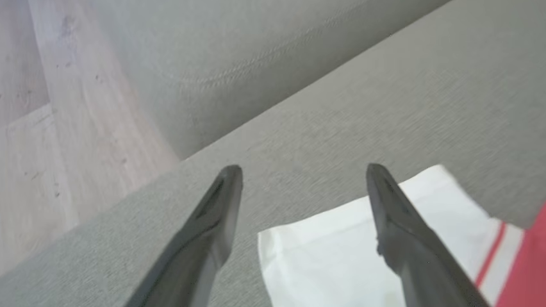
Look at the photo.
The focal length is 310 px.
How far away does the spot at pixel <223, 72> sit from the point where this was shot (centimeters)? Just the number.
38.0

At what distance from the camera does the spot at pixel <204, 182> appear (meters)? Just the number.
0.261

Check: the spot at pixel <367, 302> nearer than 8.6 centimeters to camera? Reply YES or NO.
NO

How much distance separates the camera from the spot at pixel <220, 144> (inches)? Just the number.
11.4

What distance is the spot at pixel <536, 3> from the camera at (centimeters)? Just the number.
30.8

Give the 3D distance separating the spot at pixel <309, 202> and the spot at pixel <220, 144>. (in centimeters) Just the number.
10.8

